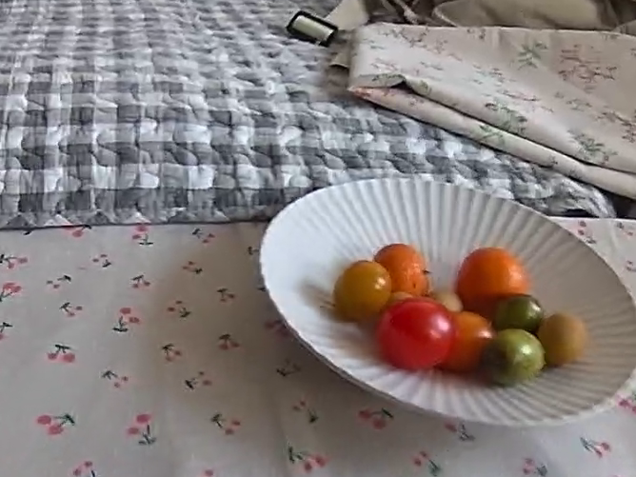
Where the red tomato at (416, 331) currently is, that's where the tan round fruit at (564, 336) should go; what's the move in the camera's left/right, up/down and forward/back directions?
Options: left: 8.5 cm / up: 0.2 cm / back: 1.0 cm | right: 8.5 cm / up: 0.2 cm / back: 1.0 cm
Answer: left: 8.5 cm / up: 0.2 cm / back: 1.0 cm
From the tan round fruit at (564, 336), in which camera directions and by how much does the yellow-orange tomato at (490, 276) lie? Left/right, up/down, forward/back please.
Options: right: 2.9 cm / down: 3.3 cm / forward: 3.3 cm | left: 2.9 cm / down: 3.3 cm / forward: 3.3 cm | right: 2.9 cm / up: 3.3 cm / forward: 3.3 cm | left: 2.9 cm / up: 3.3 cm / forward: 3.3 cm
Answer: left: 2.9 cm / up: 3.3 cm / forward: 3.3 cm
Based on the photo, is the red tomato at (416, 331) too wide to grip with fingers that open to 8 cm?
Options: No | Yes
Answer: No
